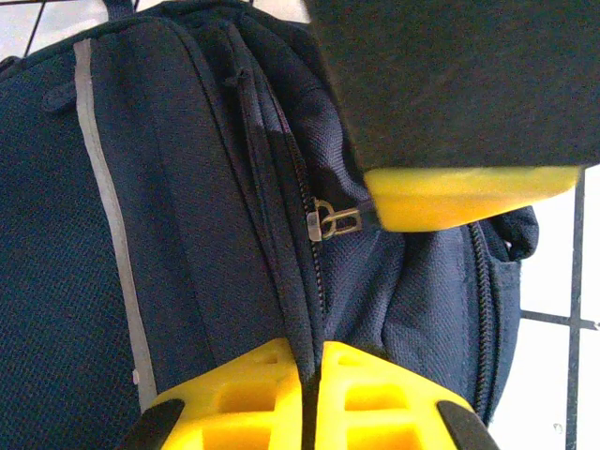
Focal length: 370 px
Operator: For the TCP to reach the metal slider @ (328, 222), what translation is needed in the TCP frame, in cm? Number only. Count right and up and forward as positive.
Robot: [0.7, 2.4, 3.2]
